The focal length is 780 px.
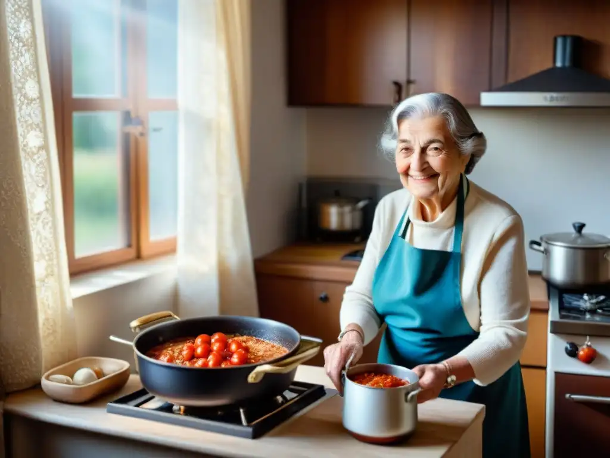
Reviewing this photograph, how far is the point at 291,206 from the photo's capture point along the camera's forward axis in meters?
3.62

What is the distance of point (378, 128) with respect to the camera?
3592 millimetres

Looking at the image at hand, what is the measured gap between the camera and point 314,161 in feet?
12.3

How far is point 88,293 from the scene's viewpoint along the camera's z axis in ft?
7.52

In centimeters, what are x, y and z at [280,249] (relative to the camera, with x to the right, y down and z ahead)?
(-11, 9, 346)

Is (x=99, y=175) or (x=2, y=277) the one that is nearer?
(x=2, y=277)

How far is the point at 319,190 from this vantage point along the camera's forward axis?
12.2ft

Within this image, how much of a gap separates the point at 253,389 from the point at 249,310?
4.44ft

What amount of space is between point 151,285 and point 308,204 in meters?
1.27

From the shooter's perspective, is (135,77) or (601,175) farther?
(601,175)

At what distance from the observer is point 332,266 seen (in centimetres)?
307

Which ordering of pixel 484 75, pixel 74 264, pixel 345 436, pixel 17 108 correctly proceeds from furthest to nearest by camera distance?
pixel 484 75
pixel 74 264
pixel 17 108
pixel 345 436

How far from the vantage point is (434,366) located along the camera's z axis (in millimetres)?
1661

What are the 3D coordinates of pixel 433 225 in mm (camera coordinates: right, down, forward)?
(334, -10, 2020)

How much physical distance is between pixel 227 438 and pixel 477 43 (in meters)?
2.08

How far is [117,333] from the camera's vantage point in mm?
2430

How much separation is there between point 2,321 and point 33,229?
25 centimetres

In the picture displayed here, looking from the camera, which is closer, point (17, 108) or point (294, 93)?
point (17, 108)

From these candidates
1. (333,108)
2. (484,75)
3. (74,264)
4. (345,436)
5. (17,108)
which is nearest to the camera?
(345,436)

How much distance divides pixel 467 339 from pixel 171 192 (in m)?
1.39

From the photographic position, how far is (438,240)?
6.66 feet

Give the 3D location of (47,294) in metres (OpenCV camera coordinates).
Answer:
(-0.67, 0.17, 2.02)

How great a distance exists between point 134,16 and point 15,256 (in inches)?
45.5
